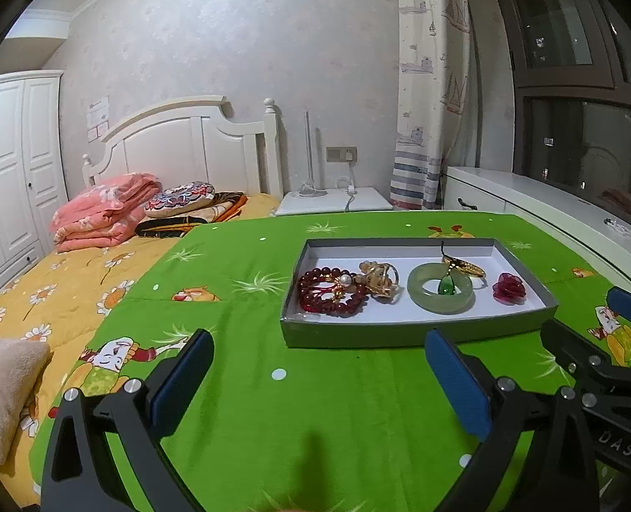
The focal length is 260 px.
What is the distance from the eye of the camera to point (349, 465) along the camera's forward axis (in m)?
0.123

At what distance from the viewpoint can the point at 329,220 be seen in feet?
1.698

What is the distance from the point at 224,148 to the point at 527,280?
149.4 centimetres

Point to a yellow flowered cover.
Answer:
(70,285)

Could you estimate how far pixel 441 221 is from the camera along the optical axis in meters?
0.482

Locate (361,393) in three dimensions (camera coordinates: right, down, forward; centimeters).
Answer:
(3.5, 10.6, 17.6)

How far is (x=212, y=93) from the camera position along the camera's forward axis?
120.7cm

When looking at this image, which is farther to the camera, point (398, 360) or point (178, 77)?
point (178, 77)

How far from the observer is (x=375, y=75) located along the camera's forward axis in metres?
1.164

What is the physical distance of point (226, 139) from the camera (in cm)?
130.9

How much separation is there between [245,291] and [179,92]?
1.555 metres

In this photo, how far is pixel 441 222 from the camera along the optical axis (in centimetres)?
47.7

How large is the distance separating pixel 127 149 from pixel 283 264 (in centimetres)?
169.1

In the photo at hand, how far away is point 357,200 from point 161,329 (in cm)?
108.8

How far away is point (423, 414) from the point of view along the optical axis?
0.492 ft

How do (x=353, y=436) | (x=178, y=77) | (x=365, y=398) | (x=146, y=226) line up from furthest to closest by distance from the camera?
(x=178, y=77)
(x=146, y=226)
(x=365, y=398)
(x=353, y=436)

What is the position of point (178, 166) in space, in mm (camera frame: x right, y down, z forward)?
(-849, -553, 1367)

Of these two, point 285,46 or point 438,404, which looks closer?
point 438,404

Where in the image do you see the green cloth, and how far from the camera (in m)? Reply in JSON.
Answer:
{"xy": [321, 423], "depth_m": 0.156}
